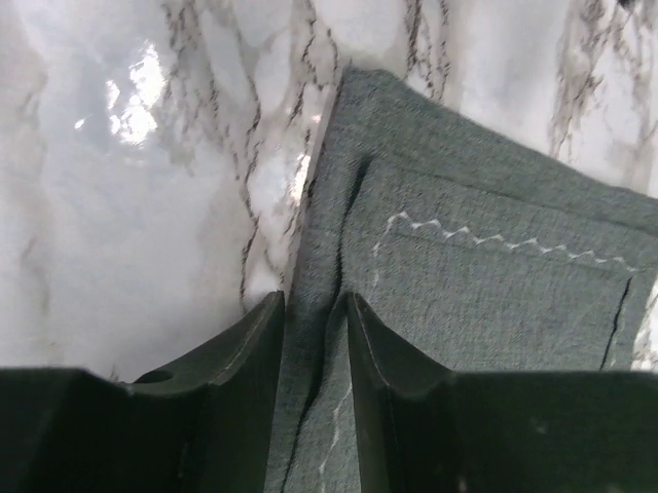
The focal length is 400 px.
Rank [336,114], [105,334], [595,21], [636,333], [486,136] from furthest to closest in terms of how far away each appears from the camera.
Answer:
1. [636,333]
2. [595,21]
3. [486,136]
4. [336,114]
5. [105,334]

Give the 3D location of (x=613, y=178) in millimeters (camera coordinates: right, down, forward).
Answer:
(172, -45, 243)

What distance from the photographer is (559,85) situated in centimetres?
21.1

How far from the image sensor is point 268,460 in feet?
0.515

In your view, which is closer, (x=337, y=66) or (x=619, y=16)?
(x=337, y=66)

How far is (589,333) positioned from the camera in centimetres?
23.9

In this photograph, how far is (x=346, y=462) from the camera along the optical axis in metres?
0.174

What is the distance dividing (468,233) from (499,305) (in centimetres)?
4.5

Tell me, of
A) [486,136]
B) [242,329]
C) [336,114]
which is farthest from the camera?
[486,136]

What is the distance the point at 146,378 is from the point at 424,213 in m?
0.130

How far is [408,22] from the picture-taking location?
0.164 metres

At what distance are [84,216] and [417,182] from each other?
0.122m

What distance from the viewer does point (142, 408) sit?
0.043 m

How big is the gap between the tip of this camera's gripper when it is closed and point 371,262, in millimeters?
31

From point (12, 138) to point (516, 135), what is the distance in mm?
204

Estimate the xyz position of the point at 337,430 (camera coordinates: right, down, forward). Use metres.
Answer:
(0.003, 0.076, 0.169)

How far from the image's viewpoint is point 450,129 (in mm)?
171

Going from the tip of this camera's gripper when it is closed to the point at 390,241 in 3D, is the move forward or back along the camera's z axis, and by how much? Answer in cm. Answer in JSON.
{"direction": "forward", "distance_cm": 1.9}

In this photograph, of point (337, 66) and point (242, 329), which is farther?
point (337, 66)

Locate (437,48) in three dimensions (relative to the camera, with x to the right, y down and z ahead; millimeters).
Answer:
(46, -87, 172)

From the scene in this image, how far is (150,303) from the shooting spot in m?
0.133

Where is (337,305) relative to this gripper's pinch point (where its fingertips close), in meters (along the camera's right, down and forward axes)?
(0.009, 0.003, 0.011)

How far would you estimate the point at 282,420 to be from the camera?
0.516ft

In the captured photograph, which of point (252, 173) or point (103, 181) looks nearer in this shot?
point (103, 181)

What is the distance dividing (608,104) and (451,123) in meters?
0.129

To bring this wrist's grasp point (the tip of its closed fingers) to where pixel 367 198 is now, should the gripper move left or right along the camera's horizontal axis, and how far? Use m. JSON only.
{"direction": "right", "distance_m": 0.020}
